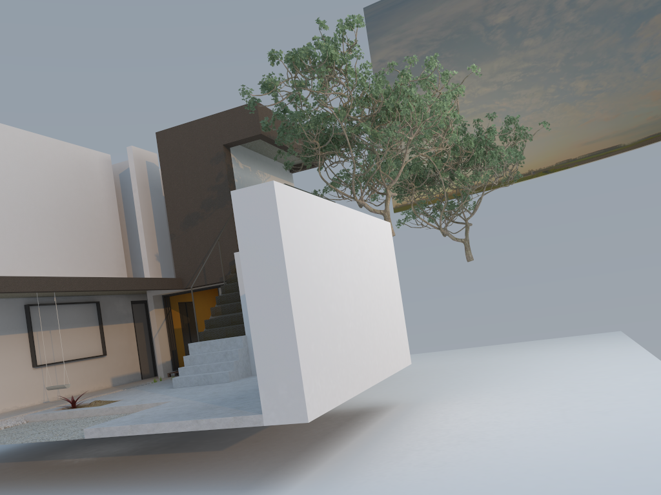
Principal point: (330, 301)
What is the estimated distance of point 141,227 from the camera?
1407 centimetres

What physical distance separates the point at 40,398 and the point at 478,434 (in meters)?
9.09

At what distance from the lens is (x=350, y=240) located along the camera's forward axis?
7.38 meters

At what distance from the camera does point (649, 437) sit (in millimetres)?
5531

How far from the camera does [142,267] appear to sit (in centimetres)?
1510

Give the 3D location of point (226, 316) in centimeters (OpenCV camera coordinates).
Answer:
(-198, 30, 1090)

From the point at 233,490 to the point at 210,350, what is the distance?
484cm

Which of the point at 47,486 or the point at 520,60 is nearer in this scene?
the point at 47,486

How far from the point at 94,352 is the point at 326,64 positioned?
8.23 meters

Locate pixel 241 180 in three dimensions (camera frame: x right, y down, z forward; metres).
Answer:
(-2.08, -2.85, 13.37)

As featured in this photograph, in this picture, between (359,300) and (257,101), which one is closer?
(359,300)

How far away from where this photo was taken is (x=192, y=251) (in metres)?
13.2

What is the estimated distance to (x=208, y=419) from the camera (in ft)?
19.2

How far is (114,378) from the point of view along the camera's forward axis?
13561mm

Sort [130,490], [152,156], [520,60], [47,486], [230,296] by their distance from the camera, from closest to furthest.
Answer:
[130,490] → [47,486] → [230,296] → [152,156] → [520,60]

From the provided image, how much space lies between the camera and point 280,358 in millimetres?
5541

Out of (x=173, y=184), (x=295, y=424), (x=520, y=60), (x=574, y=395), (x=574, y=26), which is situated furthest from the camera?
(x=520, y=60)

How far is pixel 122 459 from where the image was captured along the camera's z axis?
8244 mm

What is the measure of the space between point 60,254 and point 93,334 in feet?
6.40

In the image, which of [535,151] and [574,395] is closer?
[574,395]

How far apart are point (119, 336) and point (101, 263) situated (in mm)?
1833

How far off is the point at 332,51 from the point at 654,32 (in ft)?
46.1

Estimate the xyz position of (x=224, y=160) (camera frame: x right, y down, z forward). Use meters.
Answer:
(-2.38, -3.16, 12.79)
